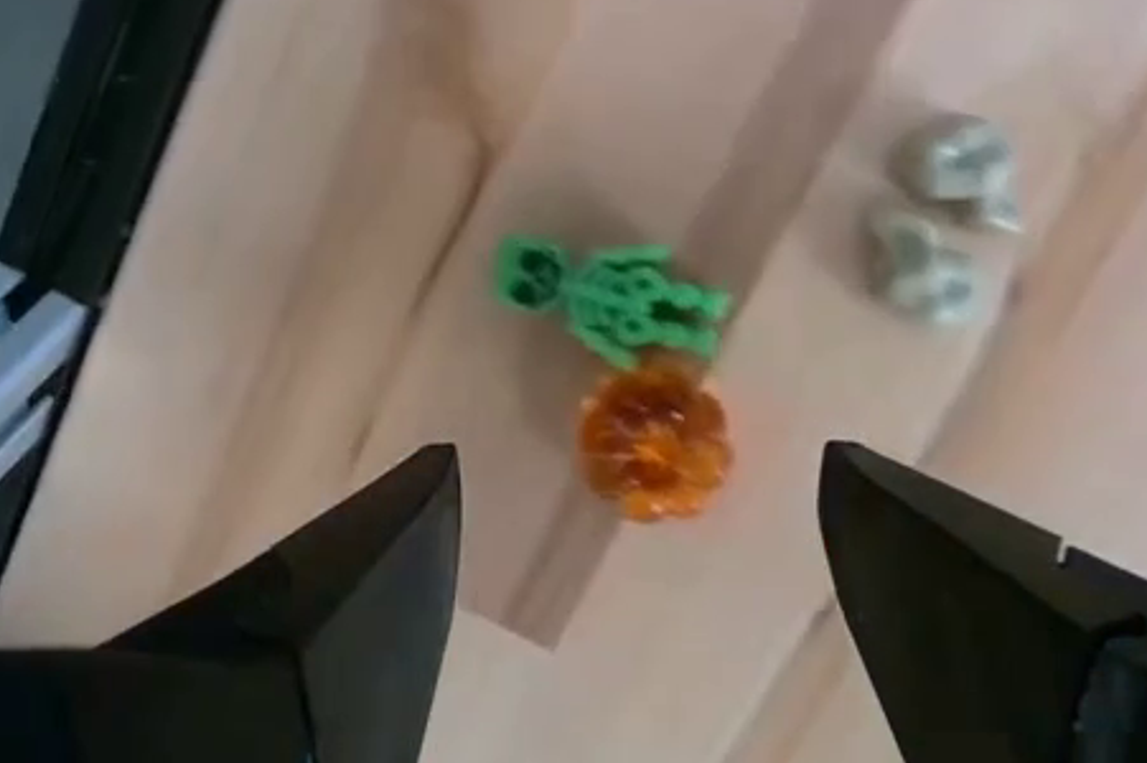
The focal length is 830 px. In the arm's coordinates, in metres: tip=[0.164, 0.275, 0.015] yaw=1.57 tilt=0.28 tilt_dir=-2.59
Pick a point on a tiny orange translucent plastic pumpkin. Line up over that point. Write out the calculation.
Tiny orange translucent plastic pumpkin: at (649, 443)
Going straight down, the gripper lands at: (660, 447)
Gap right in the image ≈ -0.001 m
Gap up in the image ≈ 0.001 m
Image right, in the arm's axes = (cos(yaw), sin(yaw)) = (cos(1.57), sin(1.57)) = (0.001, 1.000)
Image up, in the arm's axes = (-sin(yaw), cos(yaw)) = (-1.000, 0.001)
Move = gap right × image right + gap up × image up = -0.001 × (0.001, 1.000) + 0.001 × (-1.000, 0.001) = (-0.001, -0.001) m
Target = tip + move = (0.164, 0.275) + (-0.001, -0.001) = (0.163, 0.274) m
Distance to move = √((-0.001)² + (-0.001)²) = 0.001 m
Lined up to begin with (within 0.02 m)? 0.001 < 0.02, so yes
